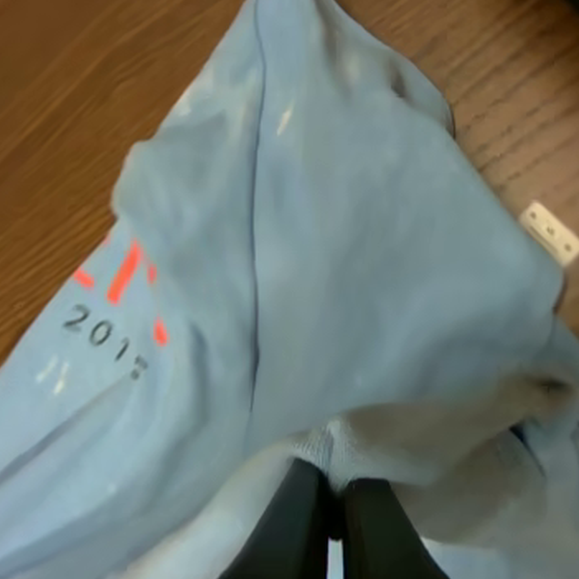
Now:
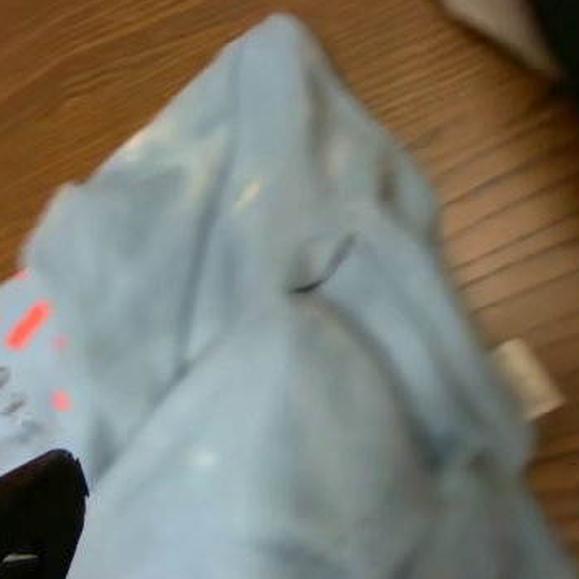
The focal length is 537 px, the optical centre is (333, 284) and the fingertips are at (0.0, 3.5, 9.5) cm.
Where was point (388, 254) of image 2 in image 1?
[411, 138]
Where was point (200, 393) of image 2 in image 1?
[276, 283]
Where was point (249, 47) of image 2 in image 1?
out of view
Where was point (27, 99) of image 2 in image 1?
[85, 93]
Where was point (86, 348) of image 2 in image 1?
[173, 271]
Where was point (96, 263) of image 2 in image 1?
[169, 198]
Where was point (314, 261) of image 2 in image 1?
[348, 159]
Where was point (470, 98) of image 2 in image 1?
[463, 2]
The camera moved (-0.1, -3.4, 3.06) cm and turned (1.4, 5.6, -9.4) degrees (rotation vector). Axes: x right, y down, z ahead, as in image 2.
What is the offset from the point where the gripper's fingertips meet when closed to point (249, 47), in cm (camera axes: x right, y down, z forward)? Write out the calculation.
Same point in image 1: out of view, so can't triangulate
Depth by eye ≈ 19.1 cm
Right of the camera = (x - centre x) × depth / focal length = (249 - 333) × 19.1 / 537 = -3.0 cm
Down from the camera = (y - centre y) × depth / focal length = (47 - 284) × 19.1 / 537 = -8.4 cm
Offset = (right, down, depth) - fingertips = (-3.0, -8.4, 19.1) - (0.0, 3.5, 9.5) = (-3.0, -11.9, 9.6) cm
Would closing now pinch that exact spot? no
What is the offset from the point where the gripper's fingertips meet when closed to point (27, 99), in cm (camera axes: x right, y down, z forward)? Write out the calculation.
Same point in image 1: (85, 93)
Lens distortion: small
With the camera's turn undone = (85, 93) rotated by (-1.4, -5.6, 9.4) degrees = (57, 55)
Disparity in y = 55 - 99 = -44 px
Pixels from centre = 55 - 284 = -229 px
Depth = (focal length × move down - pixels from centre × move ahead) / disparity = (537 × (-3.4) - (-229) × 3.06) / (-44) = (-1825.8 - (-700.74)) / (-44) = -1125.06 / (-44) = 25.6 cm
Right of the camera ≈ -14.7 cm
Down from the camera ≈ -9.0 cm
Offset = (right, down, depth) - fingertips = (-14.7, -9.0, 25.6) - (0.0, 3.5, 9.5) = (-14.7, -12.5, 16.1) cm
Would closing now pinch that exact spot? no
